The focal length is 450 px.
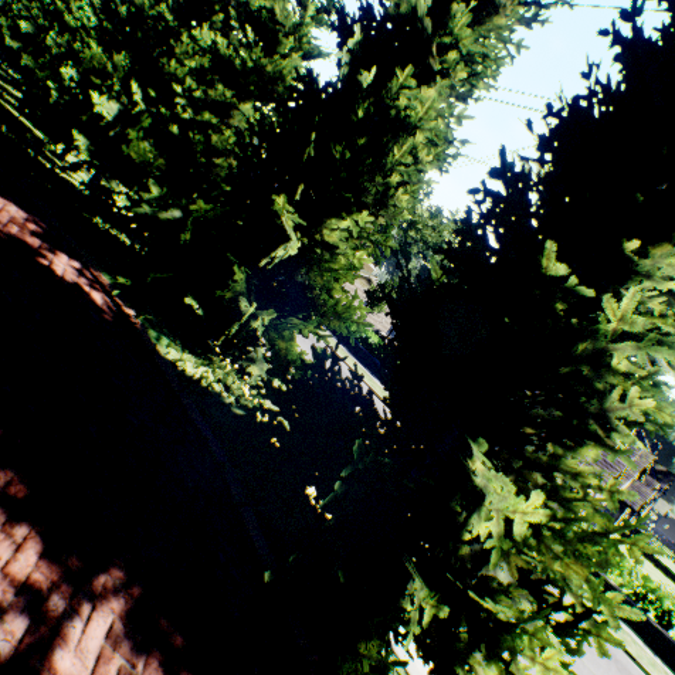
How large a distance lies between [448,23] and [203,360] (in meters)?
7.59

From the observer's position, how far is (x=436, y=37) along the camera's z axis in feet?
25.6

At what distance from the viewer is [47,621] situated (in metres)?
3.32

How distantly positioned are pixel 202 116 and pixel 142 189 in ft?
9.18

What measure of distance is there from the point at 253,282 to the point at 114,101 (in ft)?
36.2

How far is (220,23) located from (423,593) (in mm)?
18769

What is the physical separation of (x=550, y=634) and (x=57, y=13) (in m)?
40.7

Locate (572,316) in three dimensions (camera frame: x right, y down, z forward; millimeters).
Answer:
(2652, -242, 4861)

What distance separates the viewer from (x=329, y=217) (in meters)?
8.55

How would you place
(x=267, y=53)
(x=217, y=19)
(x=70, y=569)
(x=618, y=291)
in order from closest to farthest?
(x=70, y=569) < (x=618, y=291) < (x=267, y=53) < (x=217, y=19)

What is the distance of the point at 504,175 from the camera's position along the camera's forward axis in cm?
472

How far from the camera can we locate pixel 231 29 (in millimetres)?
16155

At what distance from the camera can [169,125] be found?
11895 millimetres

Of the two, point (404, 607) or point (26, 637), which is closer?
point (26, 637)

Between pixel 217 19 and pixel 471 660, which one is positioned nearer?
pixel 471 660

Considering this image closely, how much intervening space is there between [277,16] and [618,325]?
12385 millimetres

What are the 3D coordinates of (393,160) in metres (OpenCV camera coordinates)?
(1.00, -3.10, 7.69)

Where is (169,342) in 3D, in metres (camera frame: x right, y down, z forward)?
(-2.59, 0.05, 7.42)

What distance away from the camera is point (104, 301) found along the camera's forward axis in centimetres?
709

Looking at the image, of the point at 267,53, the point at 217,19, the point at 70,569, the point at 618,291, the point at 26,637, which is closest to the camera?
the point at 26,637

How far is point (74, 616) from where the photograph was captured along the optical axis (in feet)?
11.4

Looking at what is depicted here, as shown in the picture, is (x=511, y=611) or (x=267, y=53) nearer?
(x=511, y=611)

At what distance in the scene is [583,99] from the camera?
4509mm
